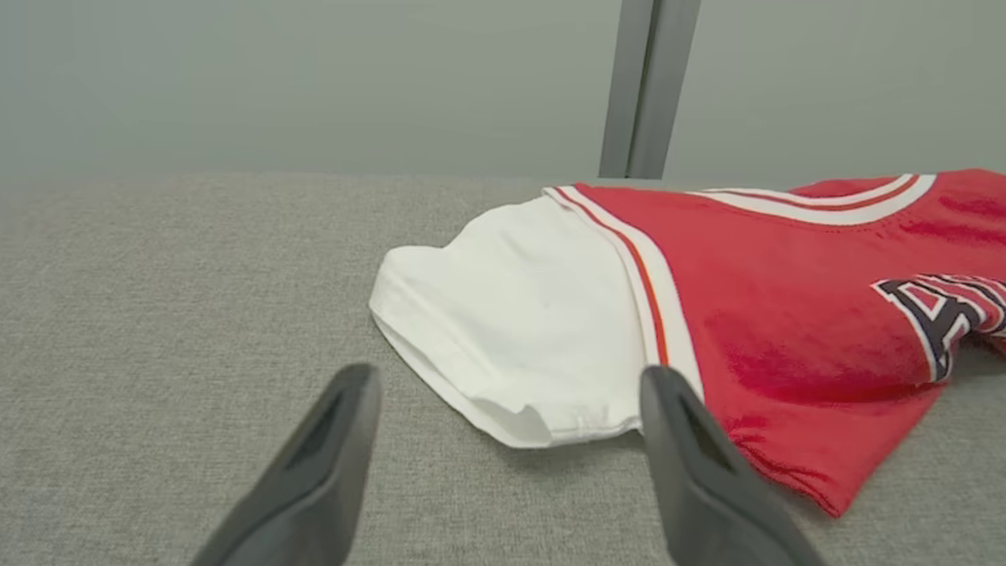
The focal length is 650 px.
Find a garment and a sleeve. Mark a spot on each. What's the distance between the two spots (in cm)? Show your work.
Garment: pixel (805, 294), depth ≈ 23.2 cm
Sleeve: pixel (505, 310), depth ≈ 25.2 cm
Gap across the image ≈ 10.8 cm
Depth gap = 25.2 - 23.2 = 2.0 cm
Total distance = √(gap across the image² + depth gap²) = √(10.8² + 2.0²) = 11.0 cm
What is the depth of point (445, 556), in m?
0.19
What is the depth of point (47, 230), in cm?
34.2
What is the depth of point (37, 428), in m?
0.22
